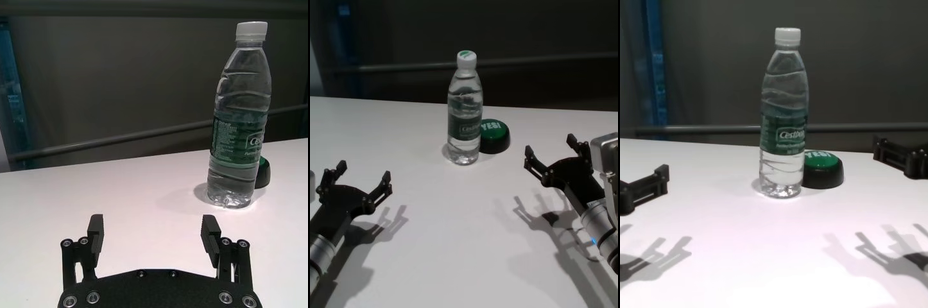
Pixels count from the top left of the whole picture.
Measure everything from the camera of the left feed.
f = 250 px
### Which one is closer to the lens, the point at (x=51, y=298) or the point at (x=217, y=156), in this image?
The point at (x=51, y=298), by the look of it.

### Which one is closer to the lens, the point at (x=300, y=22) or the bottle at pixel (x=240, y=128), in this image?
The bottle at pixel (x=240, y=128), by the look of it.

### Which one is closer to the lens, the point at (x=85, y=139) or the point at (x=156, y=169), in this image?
The point at (x=156, y=169), by the look of it.

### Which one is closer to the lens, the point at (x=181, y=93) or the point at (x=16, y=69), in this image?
The point at (x=16, y=69), by the look of it.

